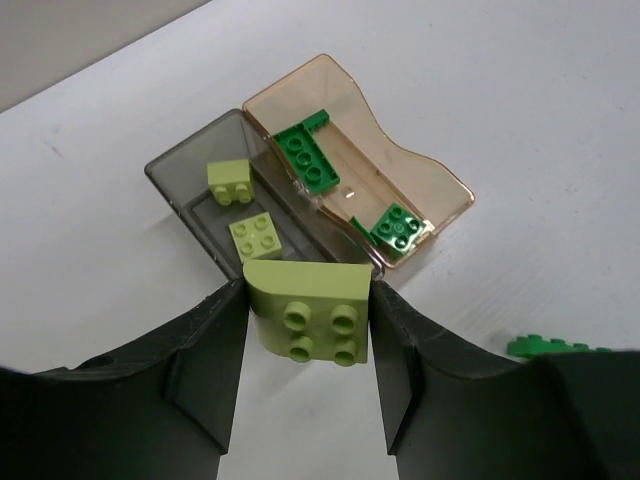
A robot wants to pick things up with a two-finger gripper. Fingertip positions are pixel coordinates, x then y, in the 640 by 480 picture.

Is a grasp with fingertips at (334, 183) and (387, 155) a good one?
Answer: No

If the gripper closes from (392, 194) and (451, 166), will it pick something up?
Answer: Yes

